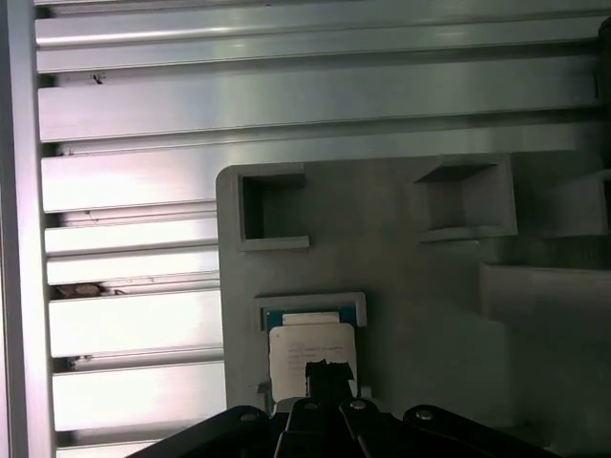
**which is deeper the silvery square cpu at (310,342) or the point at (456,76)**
point at (456,76)

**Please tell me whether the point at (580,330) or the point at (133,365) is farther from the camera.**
point at (133,365)

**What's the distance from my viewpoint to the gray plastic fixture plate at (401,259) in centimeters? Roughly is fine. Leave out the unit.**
20

